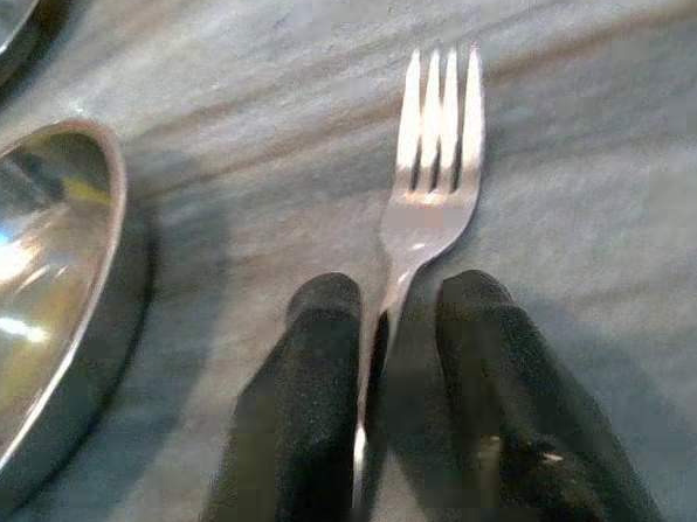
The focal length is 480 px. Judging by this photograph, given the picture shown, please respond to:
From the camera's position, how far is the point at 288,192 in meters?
0.133

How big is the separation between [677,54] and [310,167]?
8.8 centimetres

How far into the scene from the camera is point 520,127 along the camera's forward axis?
108 millimetres

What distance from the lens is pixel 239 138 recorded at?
0.506 feet

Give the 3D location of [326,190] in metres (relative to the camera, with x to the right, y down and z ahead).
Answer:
(-0.006, -0.019, 0.126)

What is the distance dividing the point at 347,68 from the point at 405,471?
113mm

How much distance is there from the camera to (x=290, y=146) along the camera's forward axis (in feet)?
0.461

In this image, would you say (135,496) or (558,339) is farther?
(135,496)

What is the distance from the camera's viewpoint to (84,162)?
0.167m

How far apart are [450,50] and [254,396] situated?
4.14 inches

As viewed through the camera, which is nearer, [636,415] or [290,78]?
[636,415]

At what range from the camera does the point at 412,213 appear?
112mm

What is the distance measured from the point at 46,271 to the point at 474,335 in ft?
0.538

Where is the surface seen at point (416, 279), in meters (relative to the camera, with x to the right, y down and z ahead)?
(0.015, 0.004, 0.105)

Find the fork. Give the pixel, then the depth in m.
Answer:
(436, 185), 0.112 m

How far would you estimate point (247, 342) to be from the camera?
0.115 metres

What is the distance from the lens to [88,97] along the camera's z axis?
22.7 cm
